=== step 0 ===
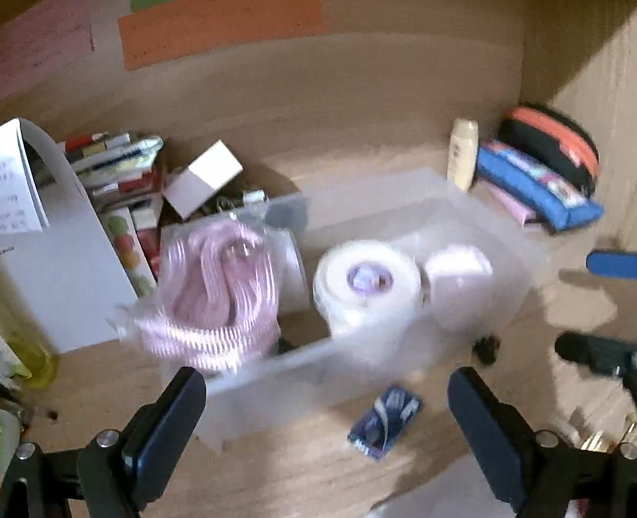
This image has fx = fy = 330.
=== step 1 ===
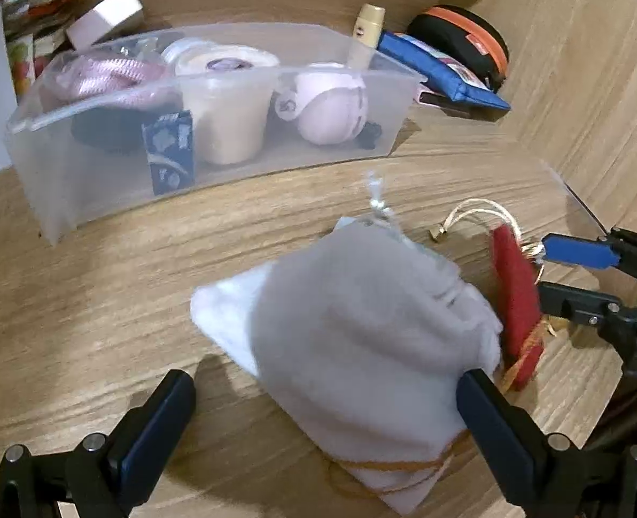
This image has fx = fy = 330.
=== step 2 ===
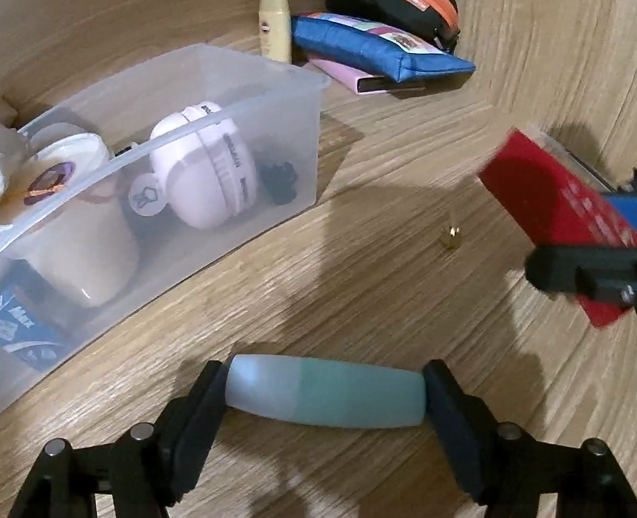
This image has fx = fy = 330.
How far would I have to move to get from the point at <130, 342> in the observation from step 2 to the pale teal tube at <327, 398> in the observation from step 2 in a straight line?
roughly 90 millimeters
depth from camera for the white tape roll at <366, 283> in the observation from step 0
roughly 204 millimeters
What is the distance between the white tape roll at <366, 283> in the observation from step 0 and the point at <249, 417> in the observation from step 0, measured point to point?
roughly 108 millimeters
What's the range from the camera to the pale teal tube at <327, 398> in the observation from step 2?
roughly 94 millimeters
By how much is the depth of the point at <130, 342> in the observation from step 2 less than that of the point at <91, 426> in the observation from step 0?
67 millimeters
